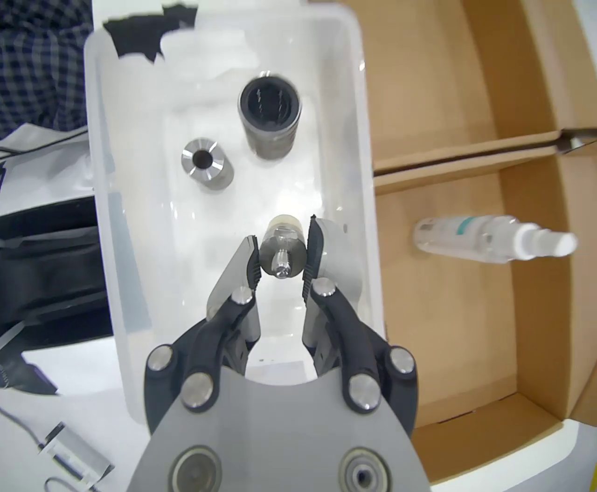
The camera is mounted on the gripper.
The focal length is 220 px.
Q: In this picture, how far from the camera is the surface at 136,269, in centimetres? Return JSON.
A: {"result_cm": 17.5}
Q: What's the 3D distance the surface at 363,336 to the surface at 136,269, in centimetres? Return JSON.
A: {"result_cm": 18.1}
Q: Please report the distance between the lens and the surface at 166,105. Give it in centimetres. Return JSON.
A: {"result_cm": 23.3}
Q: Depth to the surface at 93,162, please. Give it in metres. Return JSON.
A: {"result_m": 0.143}
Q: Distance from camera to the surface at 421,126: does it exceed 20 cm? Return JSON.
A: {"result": true}
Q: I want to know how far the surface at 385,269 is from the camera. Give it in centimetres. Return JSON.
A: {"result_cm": 25.8}
